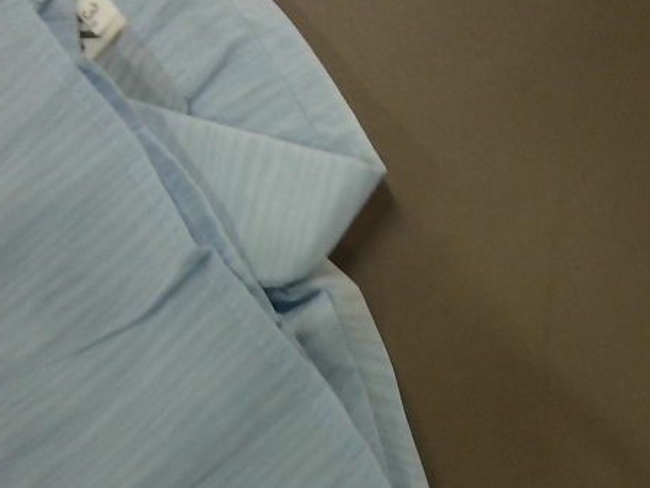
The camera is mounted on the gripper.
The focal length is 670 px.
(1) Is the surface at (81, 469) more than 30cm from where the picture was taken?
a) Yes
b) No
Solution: b) No
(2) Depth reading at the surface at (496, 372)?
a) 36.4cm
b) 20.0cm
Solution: b) 20.0cm
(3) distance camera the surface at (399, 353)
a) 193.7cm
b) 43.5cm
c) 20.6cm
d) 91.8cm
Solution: c) 20.6cm
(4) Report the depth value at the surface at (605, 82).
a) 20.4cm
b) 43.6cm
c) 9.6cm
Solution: a) 20.4cm
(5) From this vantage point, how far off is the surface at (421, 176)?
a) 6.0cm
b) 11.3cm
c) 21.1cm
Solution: c) 21.1cm
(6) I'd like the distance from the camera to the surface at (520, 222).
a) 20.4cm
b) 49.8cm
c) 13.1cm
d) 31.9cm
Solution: a) 20.4cm
